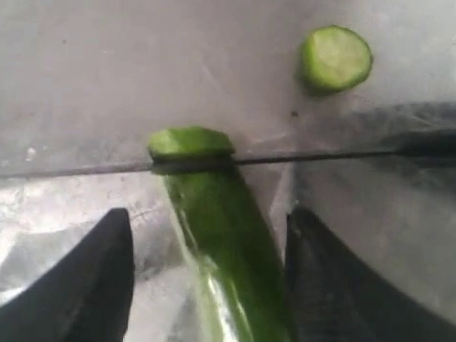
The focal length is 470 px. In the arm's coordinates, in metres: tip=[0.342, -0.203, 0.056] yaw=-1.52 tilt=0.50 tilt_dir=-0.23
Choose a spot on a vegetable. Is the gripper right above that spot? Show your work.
Vegetable: at (230, 292)
Spot straight below the gripper: (211, 242)
Offset right in the image ≈ 0.003 m
Offset up in the image ≈ -0.011 m
Image right, in the arm's axes = (cos(yaw), sin(yaw)) = (cos(-1.52), sin(-1.52)) = (0.051, -0.999)
Image up, in the arm's axes = (-sin(yaw), cos(yaw)) = (0.999, 0.051)
Move = offset right × image right + offset up × image up = 0.003 × (0.051, -0.999) + (-0.011) × (0.999, 0.051) = (-0.011, -0.004) m
New position = tip + move = (0.342, -0.203) + (-0.011, -0.004) = (0.331, -0.207) m
Distance to move = √((-0.011)² + (-0.004)²) = 0.012 m
Lined up (within 0.02 m)? 0.012 < 0.02, so yes
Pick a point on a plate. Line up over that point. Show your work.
Plate: at (44, 23)
Spot straight below the gripper: (211, 242)
Offset right in the image ≈ -0.049 m
Offset up in the image ≈ 0.065 m
Image right, in the arm's axes = (cos(yaw), sin(yaw)) = (cos(-1.52), sin(-1.52)) = (0.051, -0.999)
Image up, in the arm's axes = (-sin(yaw), cos(yaw)) = (0.999, 0.051)
Move = offset right × image right + offset up × image up = -0.049 × (0.051, -0.999) + 0.065 × (0.999, 0.051) = (0.062, 0.052) m
New position = tip + move = (0.342, -0.203) + (0.062, 0.052) = (0.404, -0.151) m
Distance to move = √(0.062² + 0.052²) = 0.081 m
Lined up to begin with (within 0.02 m)? 0.081 ≥ 0.02, so no
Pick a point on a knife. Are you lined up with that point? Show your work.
Knife: at (331, 156)
Spot straight below the gripper: (211, 242)
Offset right in the image ≈ 0.045 m
Offset up in the image ≈ 0.023 m
Image right, in the arm's axes = (cos(yaw), sin(yaw)) = (cos(-1.52), sin(-1.52)) = (0.051, -0.999)
Image up, in the arm's axes = (-sin(yaw), cos(yaw)) = (0.999, 0.051)
Move = offset right × image right + offset up × image up = 0.045 × (0.051, -0.999) + 0.023 × (0.999, 0.051) = (0.025, -0.044) m
New position = tip + move = (0.342, -0.203) + (0.025, -0.044) = (0.367, -0.247) m
Distance to move = √(0.025² + (-0.044)²) = 0.051 m
Lined up (within 0.02 m)? 0.051 ≥ 0.02, so no
